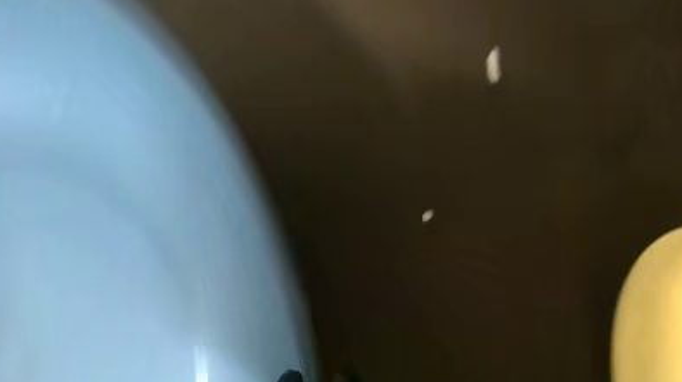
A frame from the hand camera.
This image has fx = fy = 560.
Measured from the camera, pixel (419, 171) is 13 cm away.
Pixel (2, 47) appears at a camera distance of 13 cm.
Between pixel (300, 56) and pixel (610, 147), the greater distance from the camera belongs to pixel (300, 56).
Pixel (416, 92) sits 13 cm from the camera.
